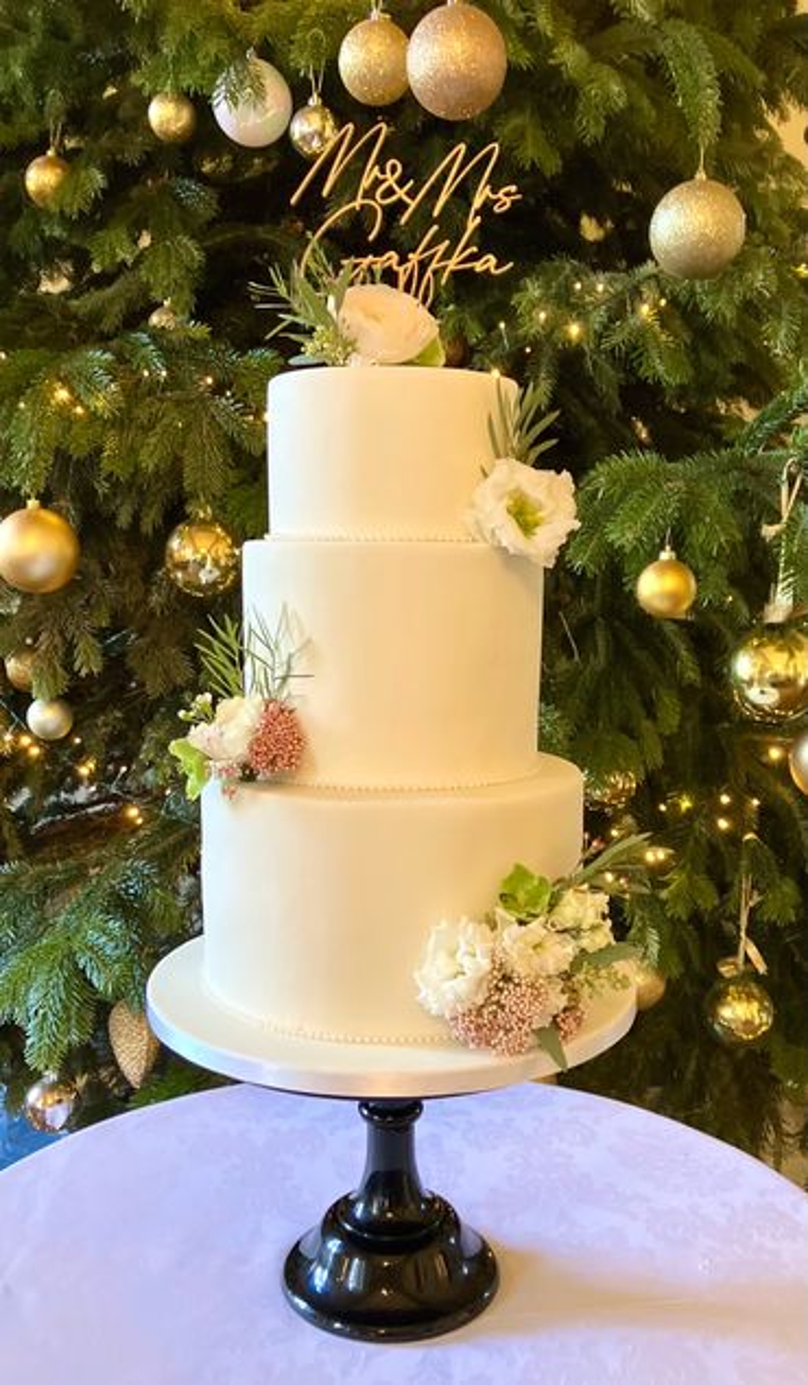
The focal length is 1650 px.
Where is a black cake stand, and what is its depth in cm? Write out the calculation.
Pixel: (389, 1209)
Edge pixels: (202, 942), (481, 1309)
Span in the image = sqrt((481 - 202)^2 + (1309 - 942)^2) = 461 px
Actual span ≈ 29.6 cm
Distance = focal length * actual span / span in the image = 1650 * 29.6 / 461 = 105.9 cm
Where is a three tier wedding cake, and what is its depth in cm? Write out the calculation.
Pixel: (391, 713)
Edge pixels: (372, 1040), (411, 300)
Span in the image = sqrt((411 - 372)^2 + (1040 - 300)^2) = 741 px
Actual span ≈ 46.6 cm
Distance = focal length * actual span / span in the image = 1650 * 46.6 / 741 = 103.8 cm
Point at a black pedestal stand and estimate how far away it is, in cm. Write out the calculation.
Pixel: (389, 1248)
Edge pixels: (387, 1340), (396, 1102)
Span in the image = sqrt((396 - 387)^2 + (1340 - 1102)^2) = 238 px
Actual span ≈ 15.5 cm
Distance = focal length * actual span / span in the image = 1650 * 15.5 / 238 = 107.5 cm
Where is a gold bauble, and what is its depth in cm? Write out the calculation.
Pixel: (697, 230)
Edge pixels: (673, 274), (721, 184)
Span in the image = sqrt((721 - 673)^2 + (274 - 184)^2) = 102 px
Actual span ≈ 7.4 cm
Distance = focal length * actual span / span in the image = 1650 * 7.4 / 102 = 119.7 cm
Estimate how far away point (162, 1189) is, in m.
1.181
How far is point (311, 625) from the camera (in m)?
1.041
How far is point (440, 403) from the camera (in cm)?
104.4
